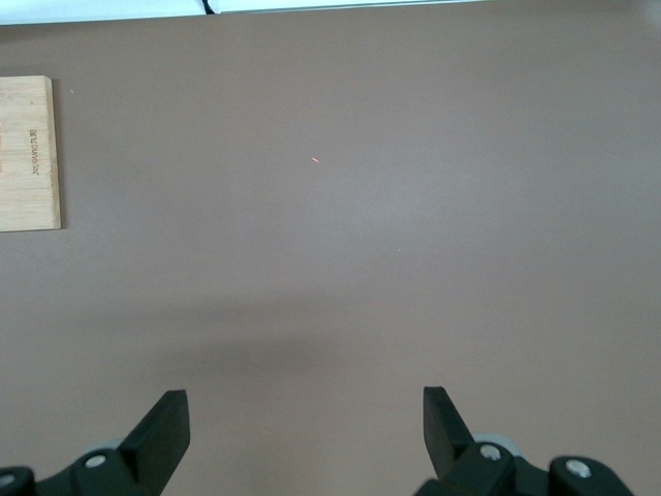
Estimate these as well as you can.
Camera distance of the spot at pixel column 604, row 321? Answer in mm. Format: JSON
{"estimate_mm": 640}
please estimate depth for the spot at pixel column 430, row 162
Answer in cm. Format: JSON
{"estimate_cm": 63.3}
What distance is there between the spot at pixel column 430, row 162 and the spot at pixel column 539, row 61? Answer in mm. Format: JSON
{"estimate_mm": 236}
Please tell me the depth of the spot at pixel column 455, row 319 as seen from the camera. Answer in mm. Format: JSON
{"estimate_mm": 641}
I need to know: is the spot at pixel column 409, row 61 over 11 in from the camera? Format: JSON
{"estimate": true}
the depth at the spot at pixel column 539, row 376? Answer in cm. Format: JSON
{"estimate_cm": 64.3}
